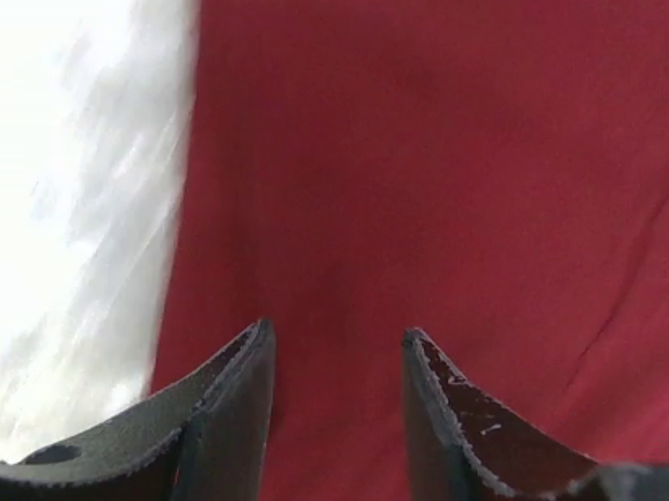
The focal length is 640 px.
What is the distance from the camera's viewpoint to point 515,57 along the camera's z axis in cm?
20.6

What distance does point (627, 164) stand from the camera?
9.07 inches

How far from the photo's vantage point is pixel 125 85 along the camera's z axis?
0.579 feet

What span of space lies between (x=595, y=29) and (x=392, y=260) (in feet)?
0.34

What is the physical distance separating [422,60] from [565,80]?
54 millimetres

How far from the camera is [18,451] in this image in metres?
0.20

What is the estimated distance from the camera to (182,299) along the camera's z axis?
0.20 m

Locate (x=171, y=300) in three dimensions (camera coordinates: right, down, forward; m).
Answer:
(-0.050, 0.015, 0.196)

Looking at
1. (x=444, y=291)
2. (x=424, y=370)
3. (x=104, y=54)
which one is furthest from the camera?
(x=444, y=291)

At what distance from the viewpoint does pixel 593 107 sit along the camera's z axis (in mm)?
220

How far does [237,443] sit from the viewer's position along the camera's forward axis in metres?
0.11

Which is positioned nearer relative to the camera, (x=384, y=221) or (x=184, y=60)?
(x=184, y=60)

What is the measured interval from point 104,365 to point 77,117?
0.07 meters

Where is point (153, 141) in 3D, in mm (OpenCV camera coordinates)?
(-51, -31, 183)

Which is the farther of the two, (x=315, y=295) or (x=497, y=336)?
(x=497, y=336)

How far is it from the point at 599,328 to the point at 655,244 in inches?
1.55

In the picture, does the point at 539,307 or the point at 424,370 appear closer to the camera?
the point at 424,370

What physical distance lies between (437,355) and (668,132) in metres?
0.16

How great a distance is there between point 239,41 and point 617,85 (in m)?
0.13

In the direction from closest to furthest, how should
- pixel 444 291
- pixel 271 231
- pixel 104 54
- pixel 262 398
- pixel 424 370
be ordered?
pixel 424 370 < pixel 262 398 < pixel 104 54 < pixel 271 231 < pixel 444 291

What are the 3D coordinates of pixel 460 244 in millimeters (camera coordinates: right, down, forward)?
(44, -2, 220)

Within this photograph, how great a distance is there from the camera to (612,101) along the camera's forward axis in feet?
0.73

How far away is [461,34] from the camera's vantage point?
0.20 meters
